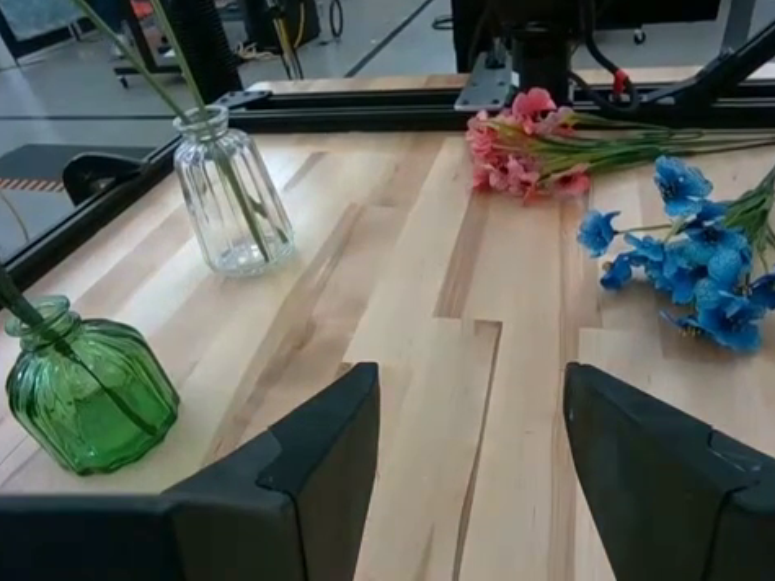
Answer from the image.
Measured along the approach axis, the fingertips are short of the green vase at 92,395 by 5 in.
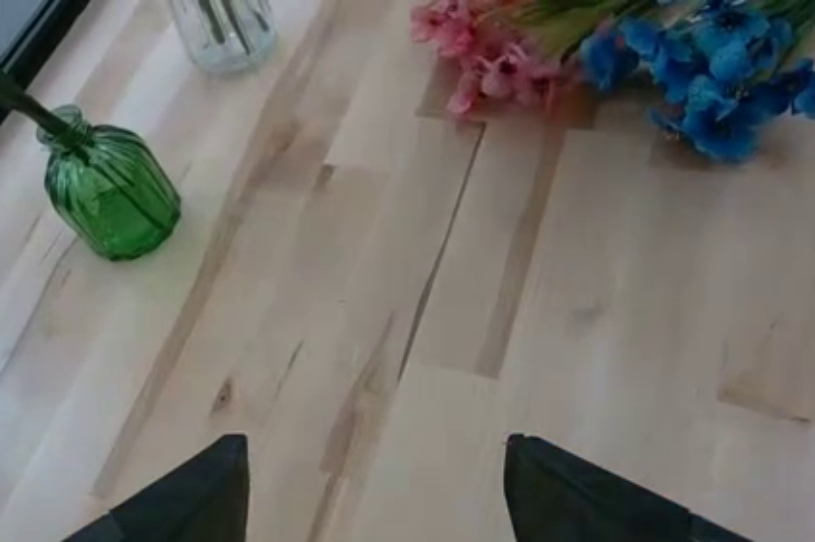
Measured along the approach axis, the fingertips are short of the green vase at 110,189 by 10 in.
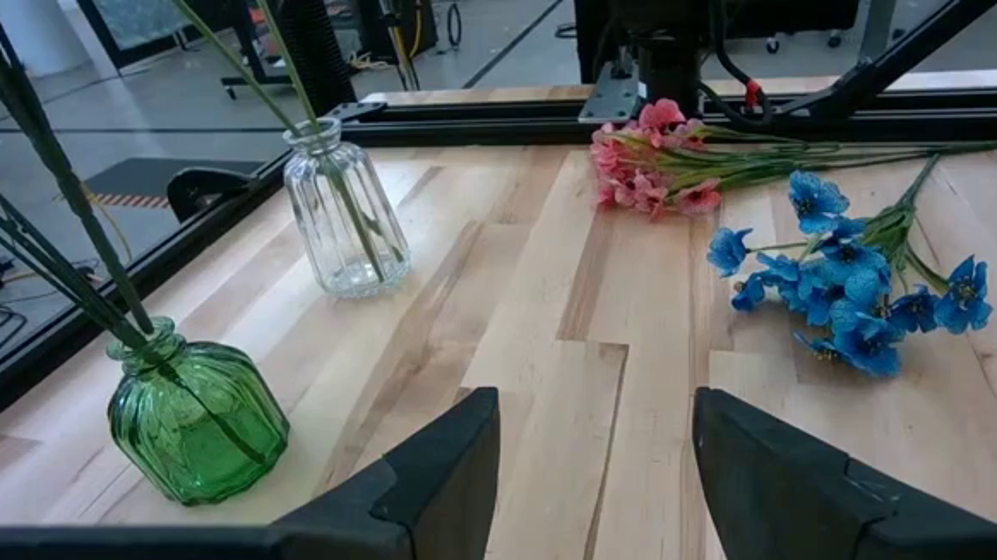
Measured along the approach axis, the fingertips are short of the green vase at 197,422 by 5 in.
